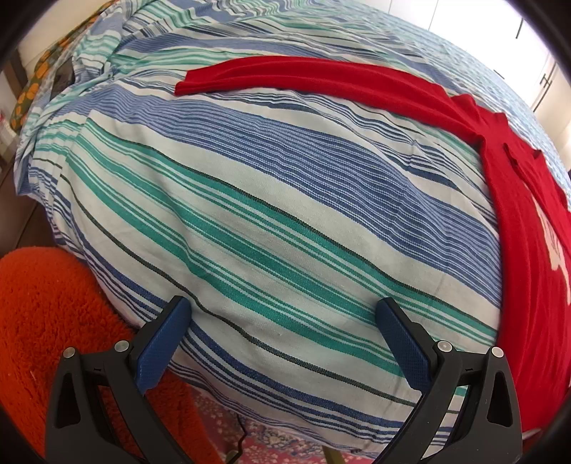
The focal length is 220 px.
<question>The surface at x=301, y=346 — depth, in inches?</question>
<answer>3.3</answer>
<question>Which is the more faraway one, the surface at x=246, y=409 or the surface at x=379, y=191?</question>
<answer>surface at x=379, y=191</answer>
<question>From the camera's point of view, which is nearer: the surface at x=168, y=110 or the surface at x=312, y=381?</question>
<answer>surface at x=312, y=381</answer>
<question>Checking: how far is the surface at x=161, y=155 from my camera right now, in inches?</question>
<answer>4.6</answer>
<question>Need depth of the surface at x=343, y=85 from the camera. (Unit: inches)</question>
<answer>6.5</answer>
